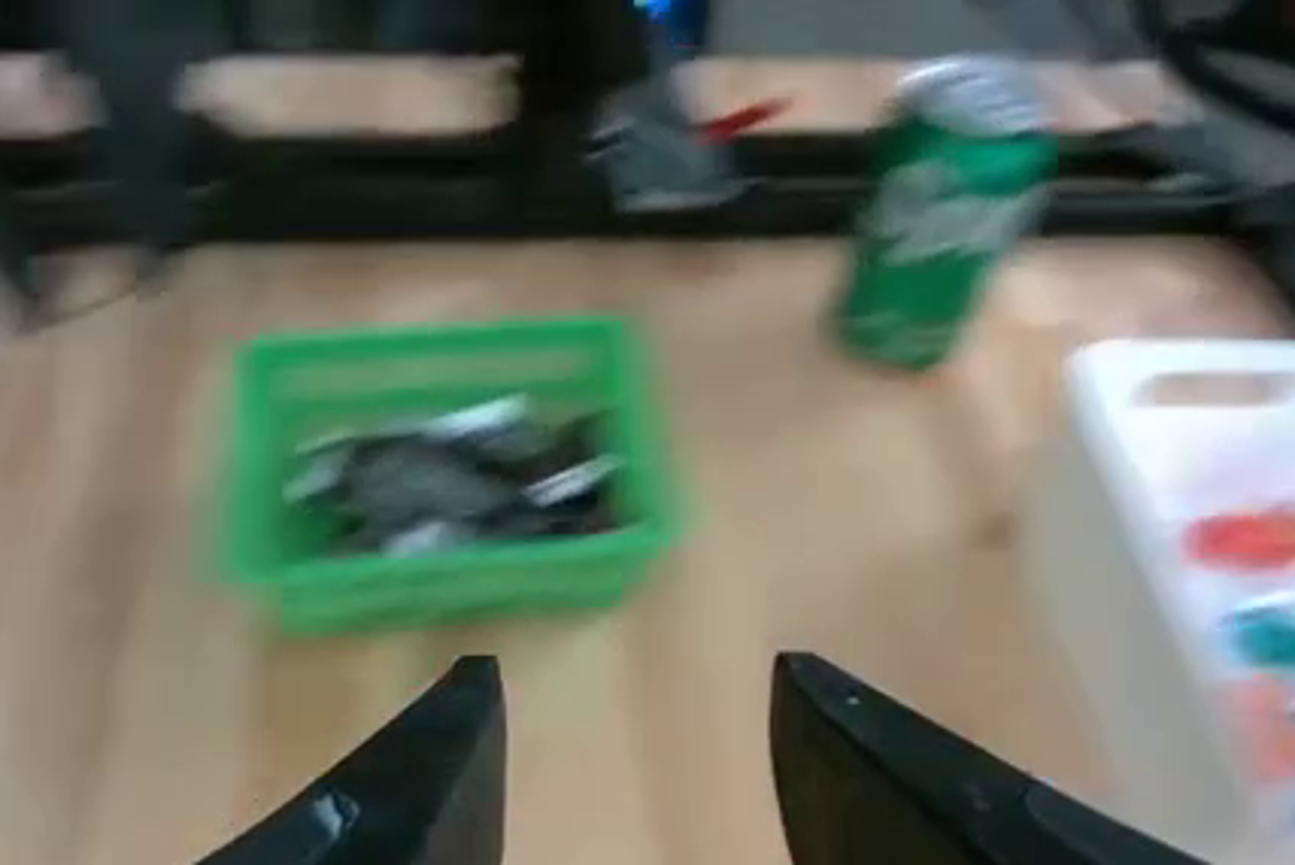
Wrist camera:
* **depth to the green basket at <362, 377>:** 39 centimeters
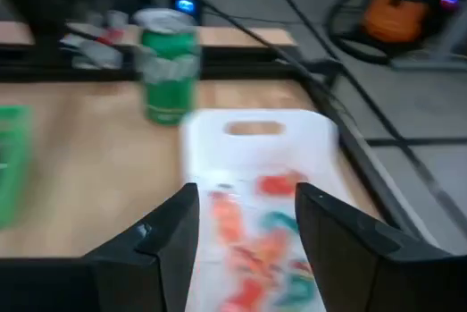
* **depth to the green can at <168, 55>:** 29 centimeters
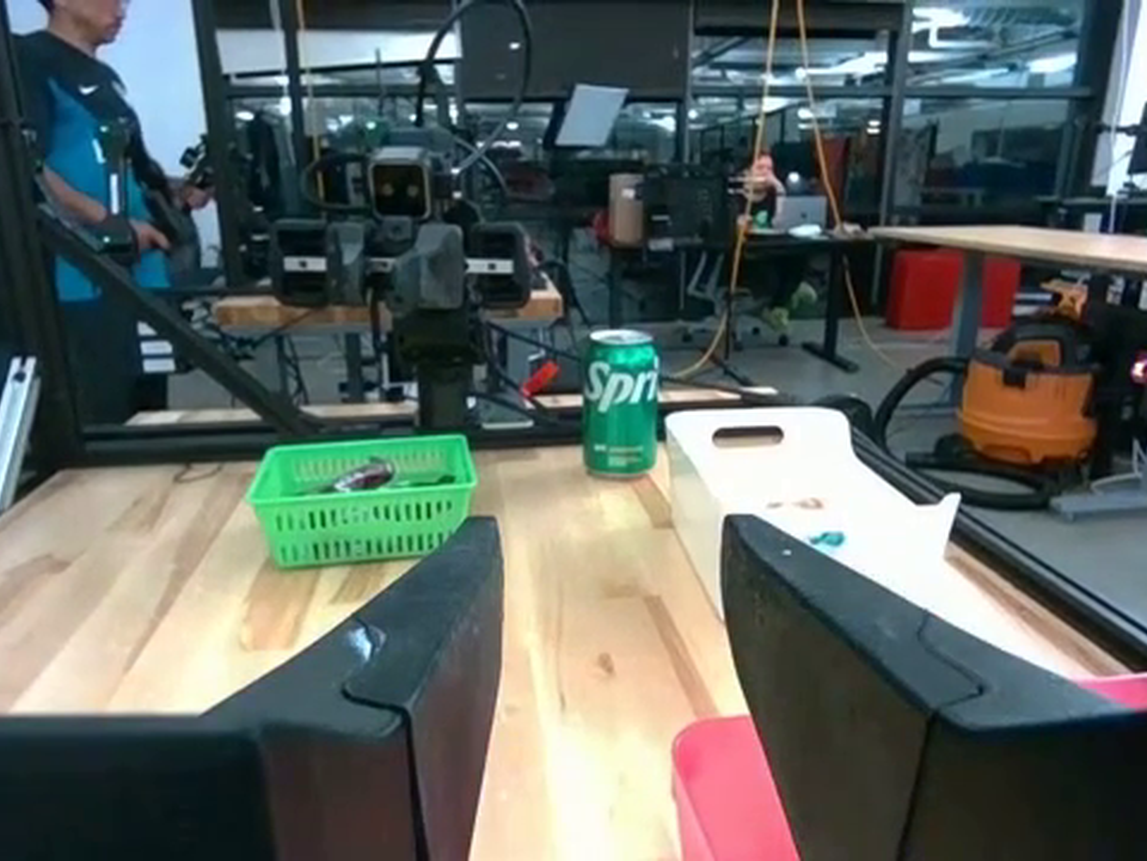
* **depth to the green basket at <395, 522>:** 53 centimeters
